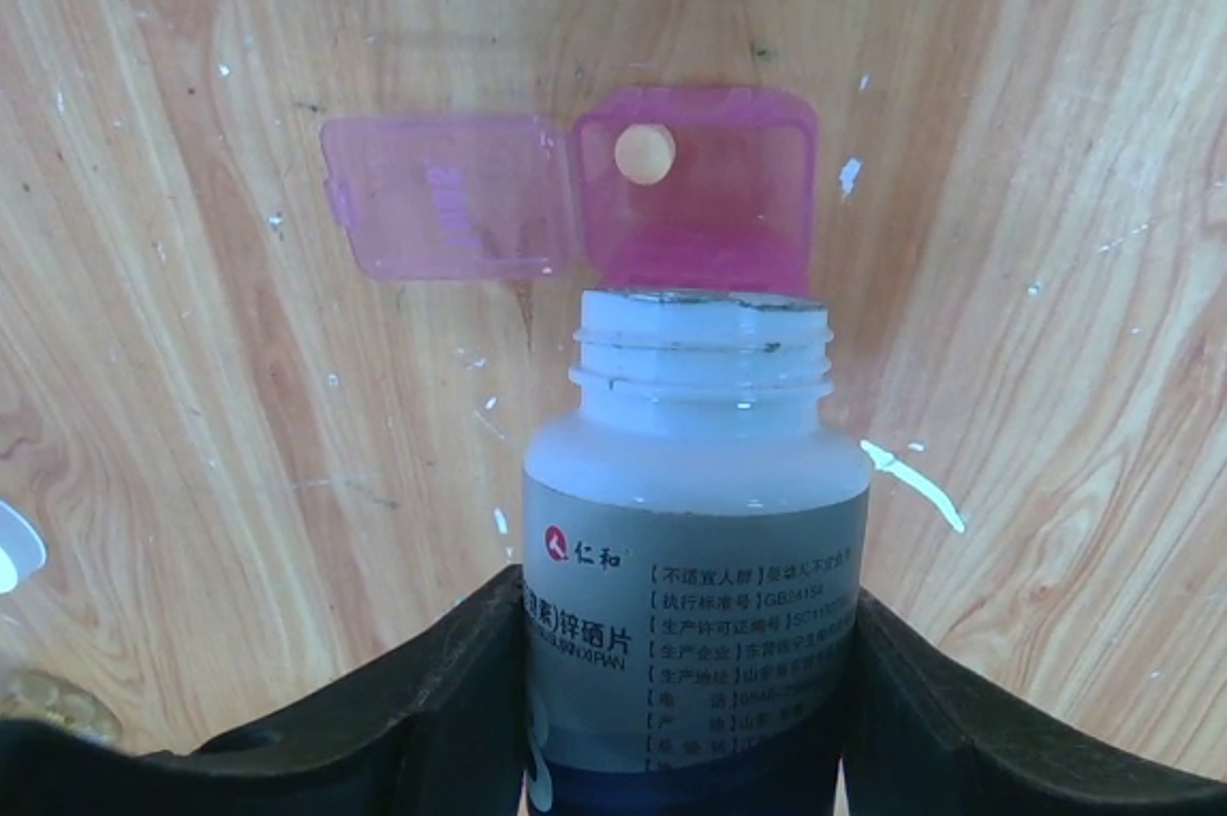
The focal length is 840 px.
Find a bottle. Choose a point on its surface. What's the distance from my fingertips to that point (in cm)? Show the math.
Where the fingertips would meet: pixel (688, 590), depth ≈ 14.9 cm
Bottle: pixel (695, 505), depth ≈ 10.1 cm
Ahead = object depth - fingertip depth = 10.1 - 14.9 = -4.8 cm
Right of the fingertips ≈ 0.1 cm
Down from the fingertips ≈ -1.6 cm
Total distance = sqrt(ahead^2 + right^2 + down^2) = sqrt((-4.8)^2 + 0.1^2 + (-1.6)^2) = 5.1 cm
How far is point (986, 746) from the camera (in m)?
0.08
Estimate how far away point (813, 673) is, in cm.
11.3
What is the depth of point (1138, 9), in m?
0.12
